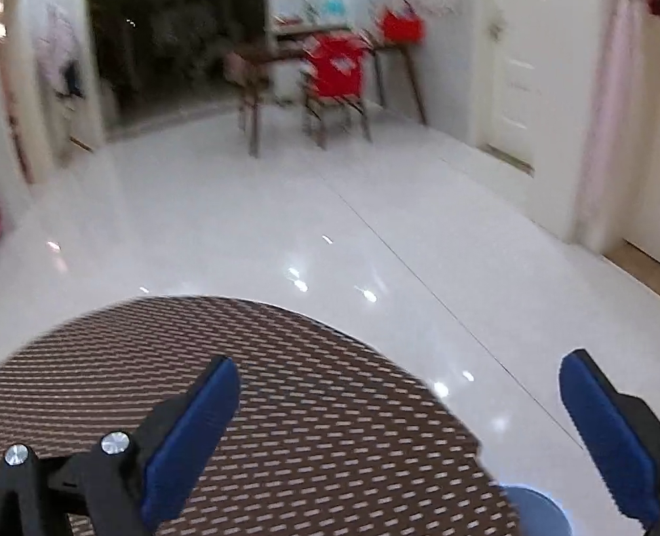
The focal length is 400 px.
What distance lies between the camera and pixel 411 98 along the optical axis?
314.9cm

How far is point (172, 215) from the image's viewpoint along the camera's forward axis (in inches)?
85.70

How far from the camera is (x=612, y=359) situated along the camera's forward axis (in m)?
1.058

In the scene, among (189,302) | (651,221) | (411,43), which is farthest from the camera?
(411,43)

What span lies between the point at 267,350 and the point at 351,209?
173.2 centimetres

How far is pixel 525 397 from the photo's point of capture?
1.022 meters

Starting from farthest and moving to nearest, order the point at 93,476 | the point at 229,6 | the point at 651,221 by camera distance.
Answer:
the point at 229,6, the point at 651,221, the point at 93,476

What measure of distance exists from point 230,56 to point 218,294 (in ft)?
13.335

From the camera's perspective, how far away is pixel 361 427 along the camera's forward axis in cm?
27.4

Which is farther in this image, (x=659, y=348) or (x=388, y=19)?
(x=388, y=19)

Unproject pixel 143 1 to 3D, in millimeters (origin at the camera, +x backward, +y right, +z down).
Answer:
(-3721, -2407, -3080)

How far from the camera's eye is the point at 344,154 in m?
2.662

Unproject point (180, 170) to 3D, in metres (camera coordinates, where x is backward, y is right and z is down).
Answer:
(-2.770, -1.114, -0.686)

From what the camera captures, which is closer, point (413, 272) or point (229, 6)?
point (413, 272)

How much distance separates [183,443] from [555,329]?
1388 mm

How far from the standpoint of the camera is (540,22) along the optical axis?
5.880 ft

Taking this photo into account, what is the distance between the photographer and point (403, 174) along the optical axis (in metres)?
2.326

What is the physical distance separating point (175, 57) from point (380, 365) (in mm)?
5212

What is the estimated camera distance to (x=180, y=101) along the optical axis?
14.806 ft

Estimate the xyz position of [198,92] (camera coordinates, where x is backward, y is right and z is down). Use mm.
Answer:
(-4593, -1738, -2150)

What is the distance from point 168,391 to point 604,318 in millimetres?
1426

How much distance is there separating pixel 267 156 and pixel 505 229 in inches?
68.75

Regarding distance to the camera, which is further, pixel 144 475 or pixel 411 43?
pixel 411 43
